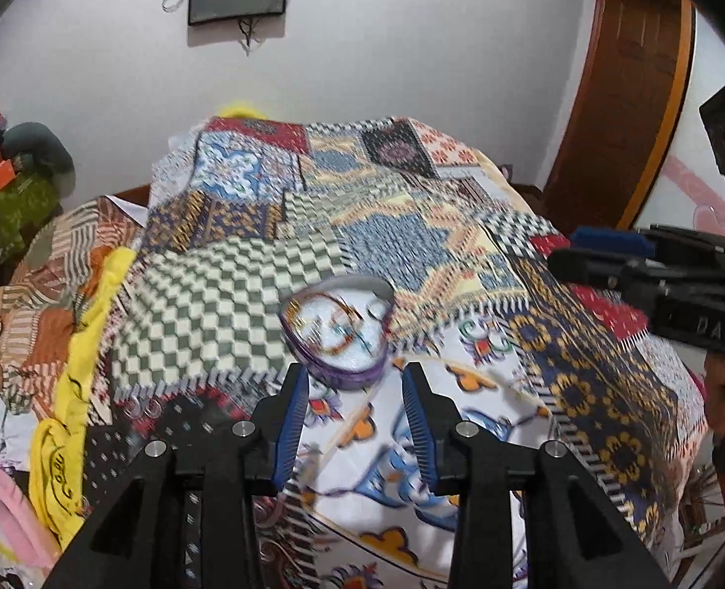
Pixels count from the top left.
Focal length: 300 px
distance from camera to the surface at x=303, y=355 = 0.23 m
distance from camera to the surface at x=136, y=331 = 0.23 m
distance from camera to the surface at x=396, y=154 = 0.68 m
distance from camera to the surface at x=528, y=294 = 0.28 m
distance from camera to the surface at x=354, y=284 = 0.28 m
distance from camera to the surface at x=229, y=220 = 0.40 m
